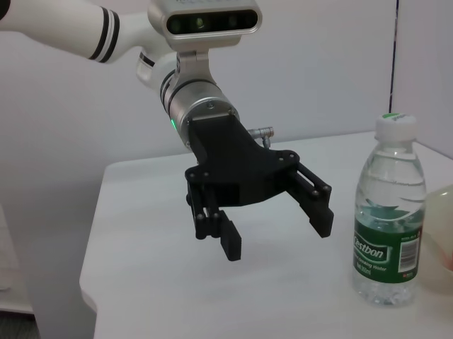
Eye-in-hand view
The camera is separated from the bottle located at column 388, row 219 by 0.37 m.
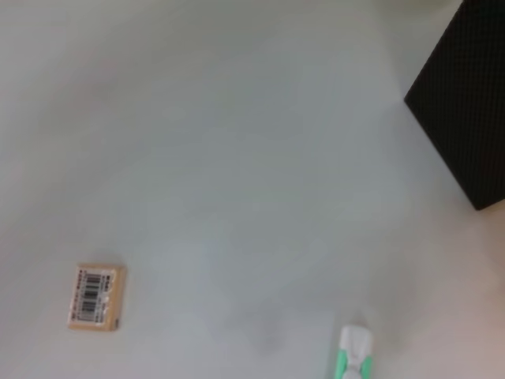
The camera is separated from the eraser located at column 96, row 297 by 0.23 m.
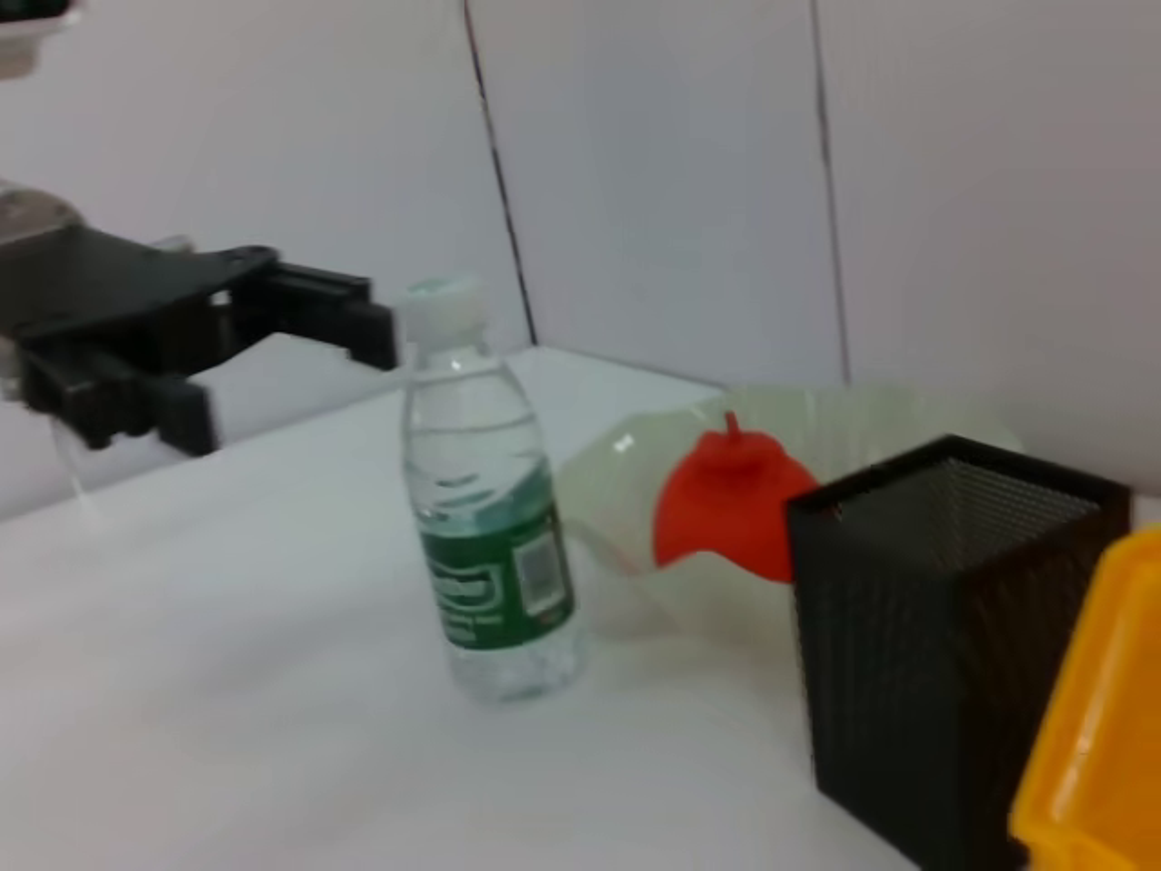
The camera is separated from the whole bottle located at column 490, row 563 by 0.44 m.
